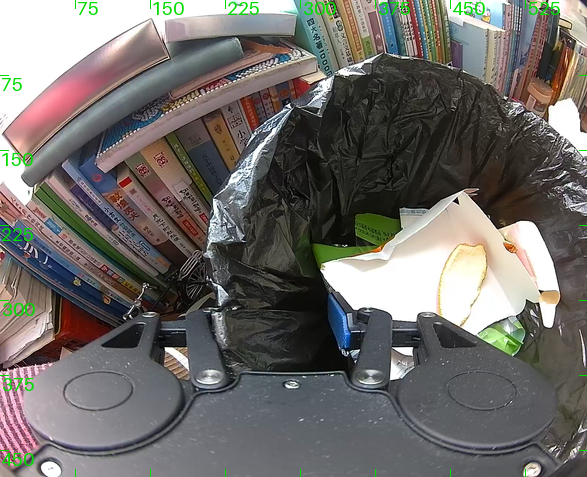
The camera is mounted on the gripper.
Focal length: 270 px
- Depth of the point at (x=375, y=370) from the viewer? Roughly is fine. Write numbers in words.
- Sixty-one millimetres.
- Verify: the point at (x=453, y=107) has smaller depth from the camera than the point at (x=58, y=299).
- Yes.
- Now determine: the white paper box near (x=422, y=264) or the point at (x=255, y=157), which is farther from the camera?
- The white paper box near (x=422, y=264).
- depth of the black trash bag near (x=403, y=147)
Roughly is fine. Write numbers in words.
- Two hundred twenty millimetres.
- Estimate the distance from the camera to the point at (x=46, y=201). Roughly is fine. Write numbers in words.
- One hundred eighty-one millimetres.
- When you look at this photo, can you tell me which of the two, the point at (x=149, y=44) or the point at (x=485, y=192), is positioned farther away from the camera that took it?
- The point at (x=485, y=192).
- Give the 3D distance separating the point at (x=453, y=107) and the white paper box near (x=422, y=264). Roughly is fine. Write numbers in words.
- One hundred thirty-one millimetres.
